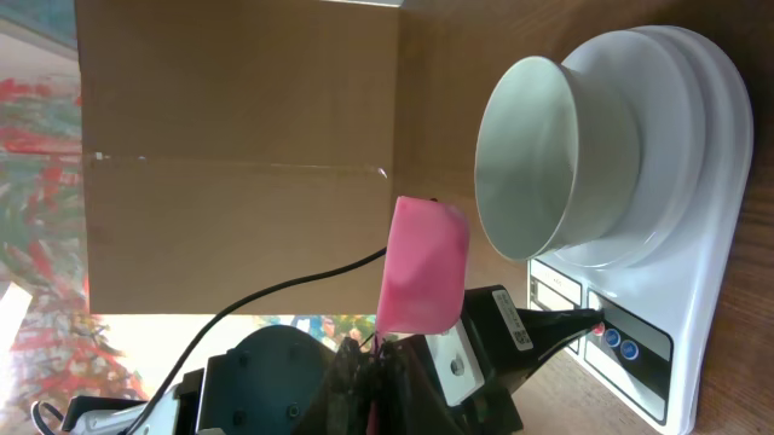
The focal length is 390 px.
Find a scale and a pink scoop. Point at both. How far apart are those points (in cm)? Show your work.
Scale: pixel (643, 273), depth ≈ 21.7 cm
Pink scoop: pixel (423, 279), depth ≈ 10.3 cm
Gap across the image ≈ 13.6 cm
Depth gap = 21.7 - 10.3 = 11.4 cm
Total distance = sqrt(gap across the image^2 + depth gap^2) = sqrt(13.6^2 + 11.4^2) = 17.7 cm
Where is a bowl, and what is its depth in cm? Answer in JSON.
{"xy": [558, 149], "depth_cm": 26.6}
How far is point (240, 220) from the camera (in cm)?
101.2
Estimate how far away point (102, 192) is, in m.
0.95
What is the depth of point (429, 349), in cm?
24.1
